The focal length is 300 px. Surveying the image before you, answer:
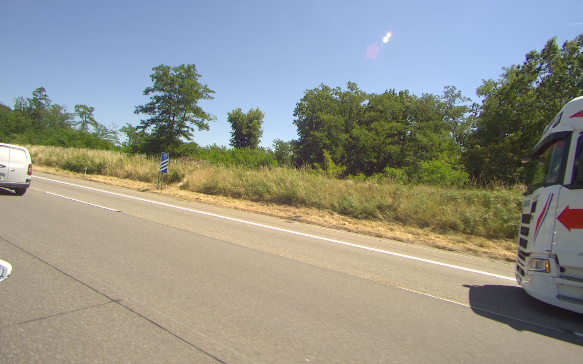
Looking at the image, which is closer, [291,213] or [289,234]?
[289,234]

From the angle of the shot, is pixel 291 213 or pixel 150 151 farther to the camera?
pixel 150 151

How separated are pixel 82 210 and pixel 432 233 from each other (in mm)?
13850

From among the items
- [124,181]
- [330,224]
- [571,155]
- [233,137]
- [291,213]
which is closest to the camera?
[571,155]

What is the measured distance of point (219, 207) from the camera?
1816 cm

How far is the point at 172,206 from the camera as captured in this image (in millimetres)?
15434

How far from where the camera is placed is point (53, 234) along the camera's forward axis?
620cm

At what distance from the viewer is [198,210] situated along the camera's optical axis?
1478 centimetres

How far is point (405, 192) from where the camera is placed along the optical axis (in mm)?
16343

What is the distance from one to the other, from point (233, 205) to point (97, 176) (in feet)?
62.7

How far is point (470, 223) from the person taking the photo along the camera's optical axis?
44.4ft

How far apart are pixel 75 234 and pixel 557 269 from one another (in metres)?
9.76

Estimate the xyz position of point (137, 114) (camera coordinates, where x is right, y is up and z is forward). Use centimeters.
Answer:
(-2115, 991, 4082)

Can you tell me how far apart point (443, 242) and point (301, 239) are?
21.3 feet

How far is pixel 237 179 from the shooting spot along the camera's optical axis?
69.5ft

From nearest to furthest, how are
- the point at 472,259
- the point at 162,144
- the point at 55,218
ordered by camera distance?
the point at 55,218, the point at 472,259, the point at 162,144

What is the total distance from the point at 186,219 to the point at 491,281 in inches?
374

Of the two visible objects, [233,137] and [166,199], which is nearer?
[166,199]

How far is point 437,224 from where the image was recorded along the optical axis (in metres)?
14.0

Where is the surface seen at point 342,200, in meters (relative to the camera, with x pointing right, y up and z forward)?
(2.85, -0.59, 16.98)

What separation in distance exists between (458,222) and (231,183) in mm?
14130

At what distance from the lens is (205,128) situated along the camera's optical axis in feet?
136

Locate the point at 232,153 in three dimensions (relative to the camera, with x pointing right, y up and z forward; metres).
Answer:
(-8.94, 5.30, 44.39)
